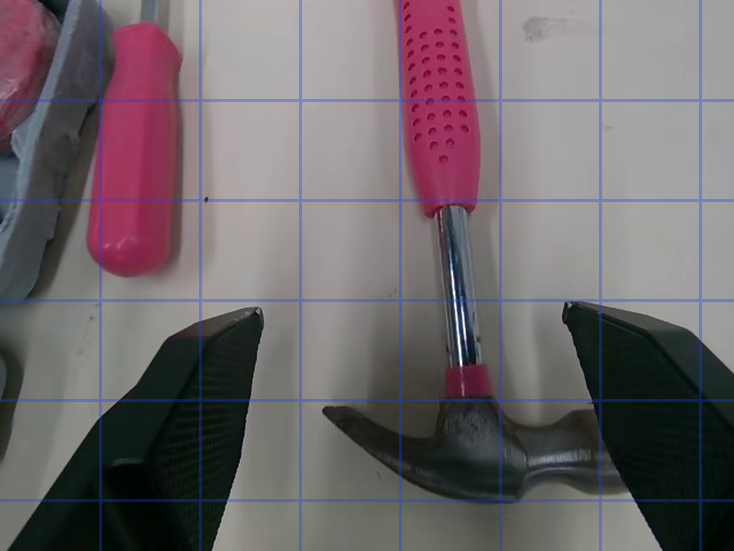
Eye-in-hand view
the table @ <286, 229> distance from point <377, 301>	0.038 m
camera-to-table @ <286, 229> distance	0.143 m
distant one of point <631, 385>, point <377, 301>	Point <377, 301>
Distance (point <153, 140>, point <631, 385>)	0.147 m
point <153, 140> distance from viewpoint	0.143 m
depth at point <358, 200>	0.141 m
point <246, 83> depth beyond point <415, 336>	0.030 m
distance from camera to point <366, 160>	0.144 m
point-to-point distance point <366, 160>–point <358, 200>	0.014 m
